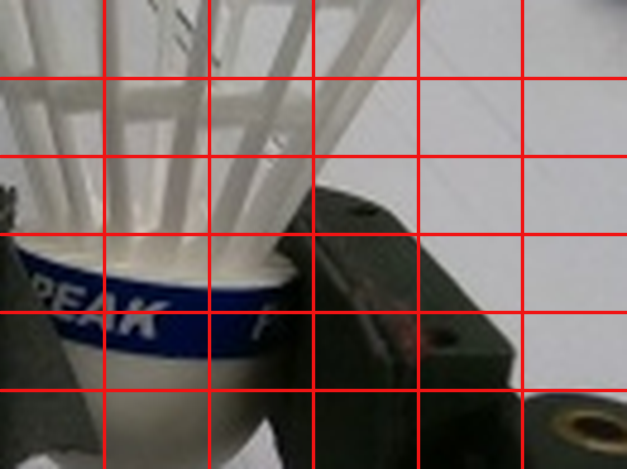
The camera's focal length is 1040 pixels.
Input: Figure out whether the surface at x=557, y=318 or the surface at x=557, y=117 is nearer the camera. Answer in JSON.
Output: {"result": "surface at x=557, y=318"}
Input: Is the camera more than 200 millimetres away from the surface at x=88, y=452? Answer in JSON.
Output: {"result": false}
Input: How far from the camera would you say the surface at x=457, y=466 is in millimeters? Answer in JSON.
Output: {"result_mm": 86}
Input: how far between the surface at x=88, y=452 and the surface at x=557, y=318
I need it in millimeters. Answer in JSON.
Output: {"result_mm": 200}
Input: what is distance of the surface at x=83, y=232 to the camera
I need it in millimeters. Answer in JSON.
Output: {"result_mm": 97}
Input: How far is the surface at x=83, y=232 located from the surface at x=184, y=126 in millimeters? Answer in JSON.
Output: {"result_mm": 15}
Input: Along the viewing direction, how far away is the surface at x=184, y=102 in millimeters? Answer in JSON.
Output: {"result_mm": 90}
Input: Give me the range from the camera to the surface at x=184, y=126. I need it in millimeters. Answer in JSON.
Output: {"result_mm": 91}
